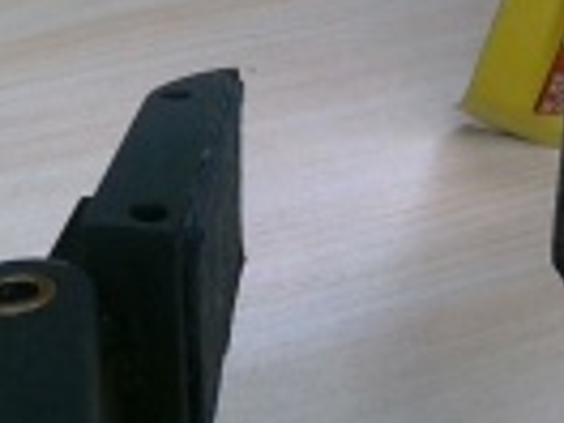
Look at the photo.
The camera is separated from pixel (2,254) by 170 mm.
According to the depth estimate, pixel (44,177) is 180 mm from the camera.
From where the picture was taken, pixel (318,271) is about 173 mm away.
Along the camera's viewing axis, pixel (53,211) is 176 mm out.
